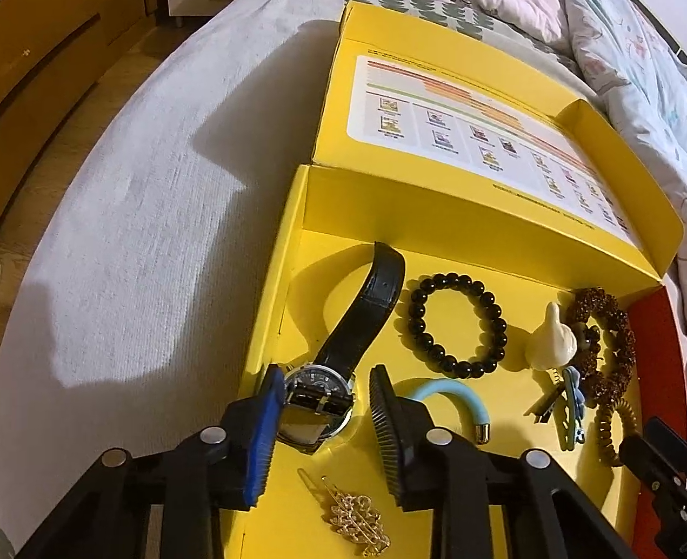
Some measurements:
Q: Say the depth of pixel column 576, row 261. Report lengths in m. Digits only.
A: 0.201
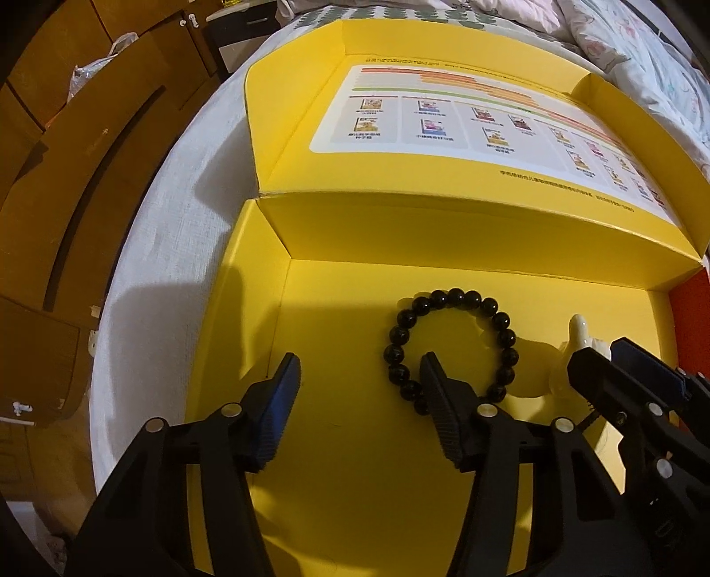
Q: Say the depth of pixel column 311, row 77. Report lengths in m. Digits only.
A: 0.140
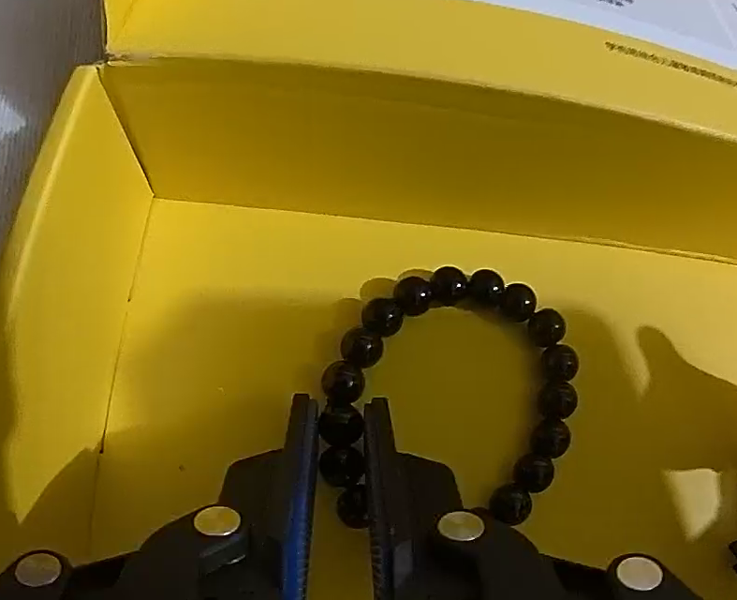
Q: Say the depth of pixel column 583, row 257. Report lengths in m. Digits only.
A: 0.157
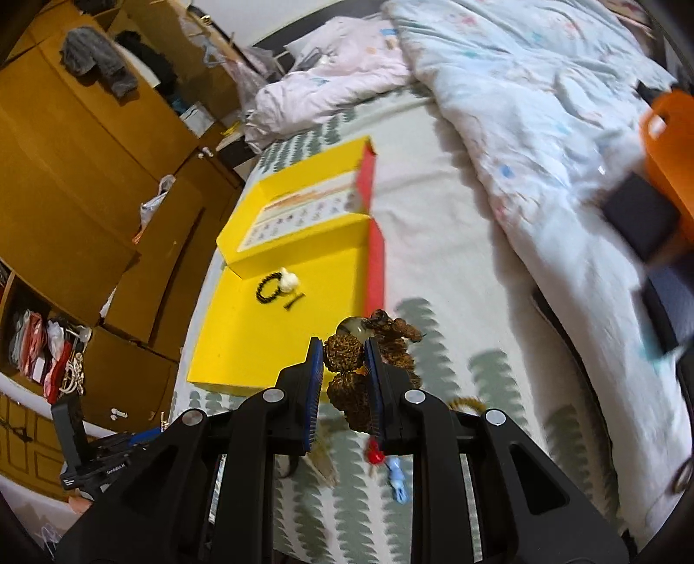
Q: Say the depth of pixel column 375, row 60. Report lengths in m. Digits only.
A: 0.734
